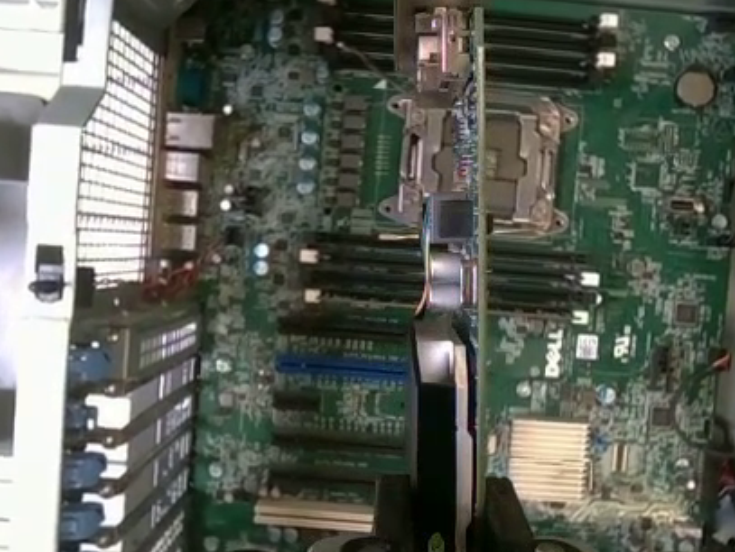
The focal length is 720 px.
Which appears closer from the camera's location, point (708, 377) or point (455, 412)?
point (455, 412)

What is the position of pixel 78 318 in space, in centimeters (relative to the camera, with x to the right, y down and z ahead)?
(-10.0, 1.5, 25.1)

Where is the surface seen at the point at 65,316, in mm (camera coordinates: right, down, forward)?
(-101, 14, 242)

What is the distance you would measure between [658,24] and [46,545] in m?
0.37

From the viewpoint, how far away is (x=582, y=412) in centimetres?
38.8

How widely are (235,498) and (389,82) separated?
0.791 ft

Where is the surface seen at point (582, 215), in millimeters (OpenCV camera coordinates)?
(116, -33, 382)

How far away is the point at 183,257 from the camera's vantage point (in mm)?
374

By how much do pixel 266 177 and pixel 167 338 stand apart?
106 mm

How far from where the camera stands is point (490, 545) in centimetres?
13.3

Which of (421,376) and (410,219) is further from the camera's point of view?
(410,219)

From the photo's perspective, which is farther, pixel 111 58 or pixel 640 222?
pixel 640 222

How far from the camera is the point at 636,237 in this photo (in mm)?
382

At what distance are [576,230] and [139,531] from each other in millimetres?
263

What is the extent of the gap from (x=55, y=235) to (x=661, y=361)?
0.30 metres

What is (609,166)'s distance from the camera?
1.249 feet

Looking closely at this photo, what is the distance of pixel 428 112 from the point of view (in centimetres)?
36.9

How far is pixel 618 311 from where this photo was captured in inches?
15.13

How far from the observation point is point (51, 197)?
0.24 meters

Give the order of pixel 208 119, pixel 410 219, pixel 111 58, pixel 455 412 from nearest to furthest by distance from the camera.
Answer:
pixel 455 412 → pixel 111 58 → pixel 208 119 → pixel 410 219

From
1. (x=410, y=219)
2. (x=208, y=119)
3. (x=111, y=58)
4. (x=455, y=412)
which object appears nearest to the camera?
(x=455, y=412)

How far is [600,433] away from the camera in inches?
15.28

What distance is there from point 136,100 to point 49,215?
9.8 cm
